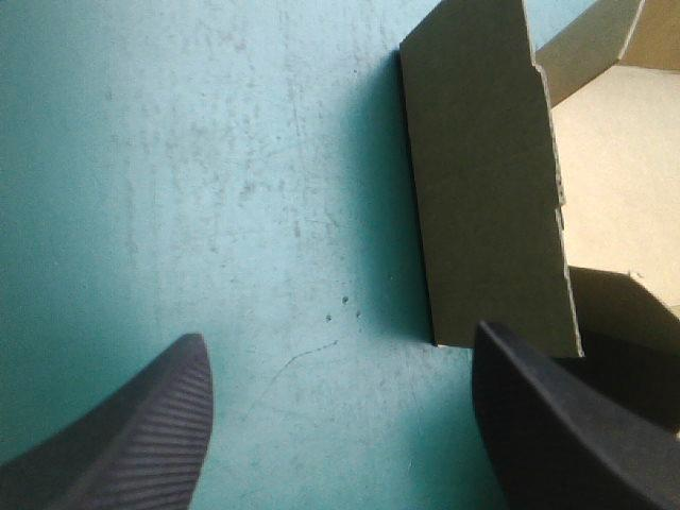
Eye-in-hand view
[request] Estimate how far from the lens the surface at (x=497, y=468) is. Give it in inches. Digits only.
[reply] 4
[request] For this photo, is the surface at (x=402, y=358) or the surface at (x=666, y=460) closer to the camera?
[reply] surface at (x=666, y=460)
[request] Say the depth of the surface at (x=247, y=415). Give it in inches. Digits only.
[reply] 9
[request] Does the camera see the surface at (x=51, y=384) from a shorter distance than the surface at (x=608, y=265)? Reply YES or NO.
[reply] YES.
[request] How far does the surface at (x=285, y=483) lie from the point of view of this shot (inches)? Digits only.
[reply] 10
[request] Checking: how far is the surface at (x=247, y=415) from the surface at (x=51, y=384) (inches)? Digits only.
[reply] 3
